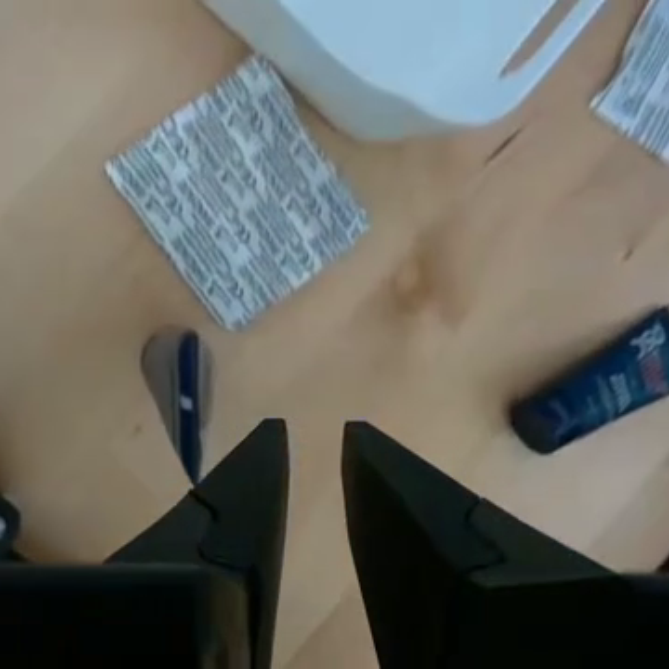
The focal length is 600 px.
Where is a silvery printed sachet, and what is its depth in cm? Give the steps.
Position in the image: (236, 192)
Endpoints: (180, 109), (308, 280)
Size in the image = √((308 − 180)² + (280 − 109)²) = 214 px
Real size ≈ 9.1 cm
Depth = focal length × real size / size in the image = 600 × 9.1 / 214 = 25.5 cm
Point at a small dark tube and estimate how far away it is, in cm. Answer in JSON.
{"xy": [181, 394], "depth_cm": 26.1}
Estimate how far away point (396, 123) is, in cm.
22.1
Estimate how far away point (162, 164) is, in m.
0.252
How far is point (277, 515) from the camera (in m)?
0.074
